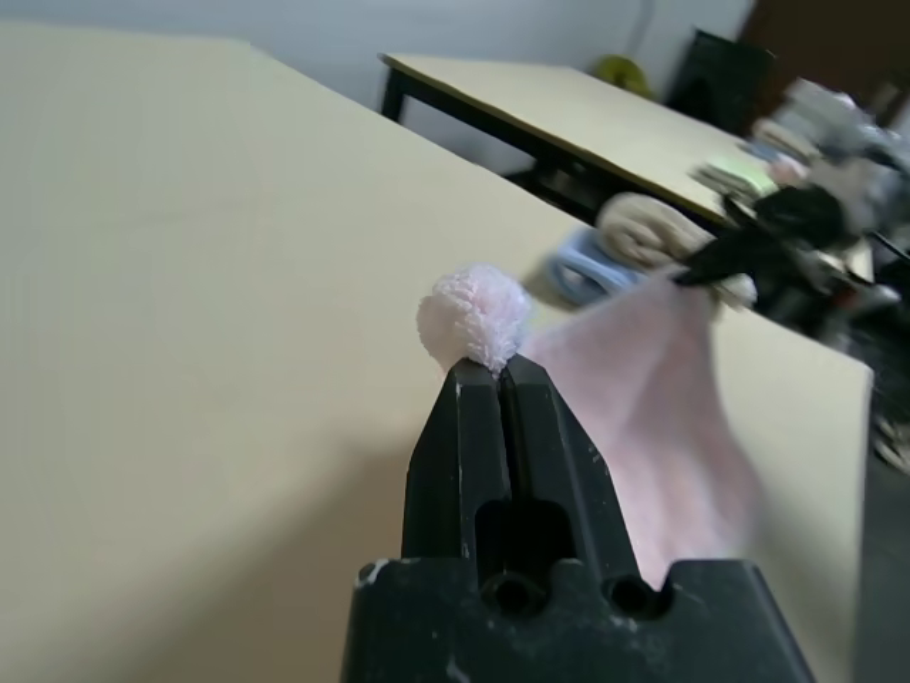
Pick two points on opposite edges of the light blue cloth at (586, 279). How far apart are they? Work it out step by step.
Physical span ≈ 6.0 cm
Edge pixels: (568, 299), (607, 256)
Span in the image = sqrt((607 - 568)^2 + (299 - 256)^2) = 58 px
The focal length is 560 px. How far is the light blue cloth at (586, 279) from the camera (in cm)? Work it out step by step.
Depth = focal length * physical span / span in the image = 560 * 6.0 / 58 = 57.9 cm
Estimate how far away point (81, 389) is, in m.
0.333
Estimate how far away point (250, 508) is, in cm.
29.7
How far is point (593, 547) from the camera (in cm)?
7.7
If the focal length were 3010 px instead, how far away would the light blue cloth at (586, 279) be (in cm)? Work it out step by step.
Depth = focal length * physical span / span in the image = 3010 * 6.0 / 58 = 311.4 cm
